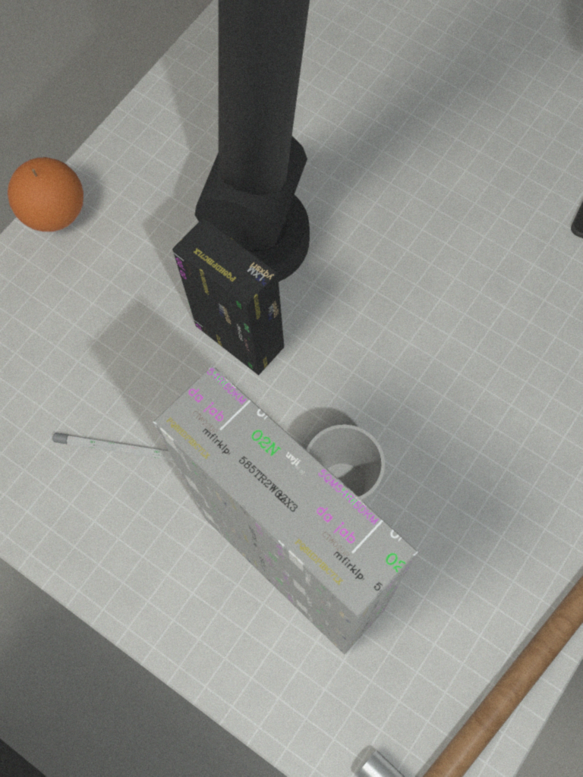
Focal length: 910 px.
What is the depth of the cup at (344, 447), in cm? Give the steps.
Real span ≈ 6.6 cm
Edge pixels: (324, 429), (380, 480)
Apparent span = √((380 - 324)² + (480 - 429)²) = 76 px
Distance from the camera = focal length × real span / apparent span = 910 × 6.6 / 76 = 79.0 cm
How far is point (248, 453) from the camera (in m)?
0.571
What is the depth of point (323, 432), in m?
0.799
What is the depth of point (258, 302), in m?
0.774
